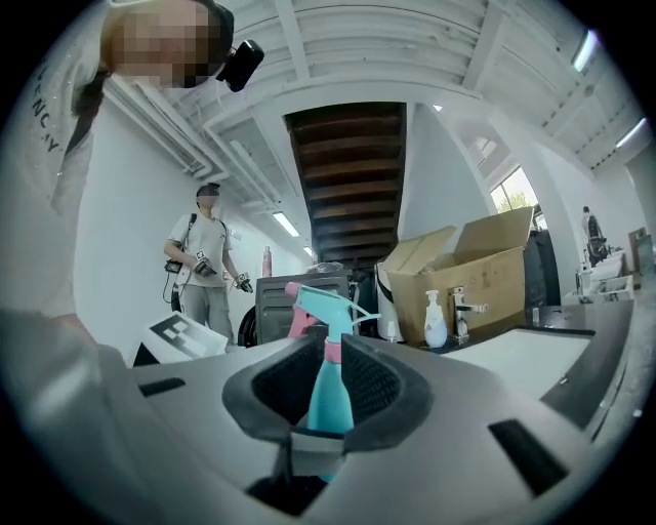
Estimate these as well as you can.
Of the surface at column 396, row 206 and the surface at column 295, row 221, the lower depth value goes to the surface at column 396, row 206.
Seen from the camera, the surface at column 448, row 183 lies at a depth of 1.0 meters.
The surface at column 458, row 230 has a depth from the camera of 1.0 meters.
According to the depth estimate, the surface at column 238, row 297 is 2.2 meters from the camera.
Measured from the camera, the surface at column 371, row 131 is 1.4 meters away.
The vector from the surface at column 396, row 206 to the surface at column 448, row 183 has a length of 0.9 meters.
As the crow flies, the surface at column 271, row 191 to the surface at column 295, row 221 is 1.4 meters.
